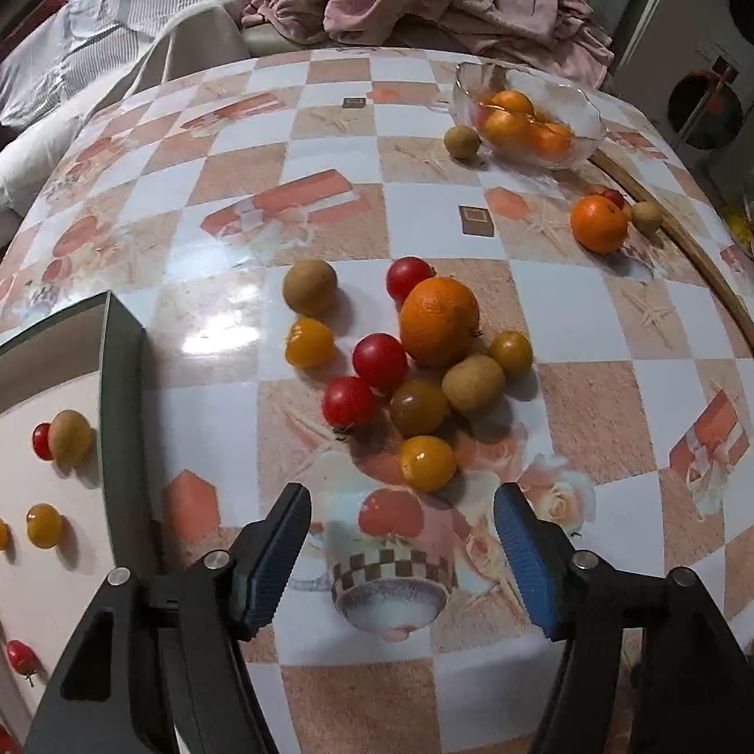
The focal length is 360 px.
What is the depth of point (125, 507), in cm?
10.7
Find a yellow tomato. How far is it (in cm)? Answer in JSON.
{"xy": [427, 463], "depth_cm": 13.0}
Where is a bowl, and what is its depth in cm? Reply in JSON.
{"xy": [528, 122], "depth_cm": 18.9}
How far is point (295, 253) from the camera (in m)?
0.17
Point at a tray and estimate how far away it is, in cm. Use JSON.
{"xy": [122, 372], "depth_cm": 12.7}
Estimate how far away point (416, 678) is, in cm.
11.8
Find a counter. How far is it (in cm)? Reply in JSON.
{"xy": [603, 325], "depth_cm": 18.0}
